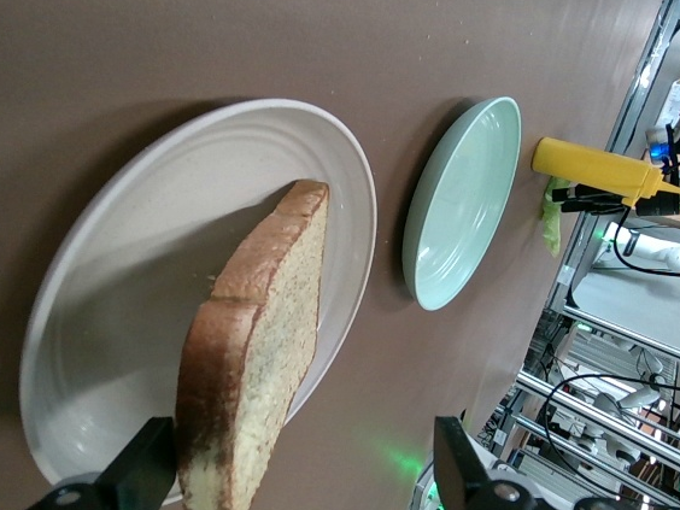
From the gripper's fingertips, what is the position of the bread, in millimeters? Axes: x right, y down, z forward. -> [-17, -32, -17]
